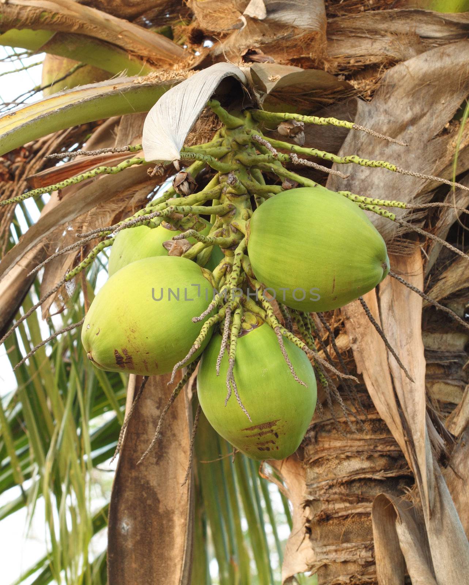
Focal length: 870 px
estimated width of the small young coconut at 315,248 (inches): 6.7
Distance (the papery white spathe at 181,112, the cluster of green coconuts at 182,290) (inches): 9.6
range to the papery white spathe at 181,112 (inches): 44.7
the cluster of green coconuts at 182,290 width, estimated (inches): 16.6
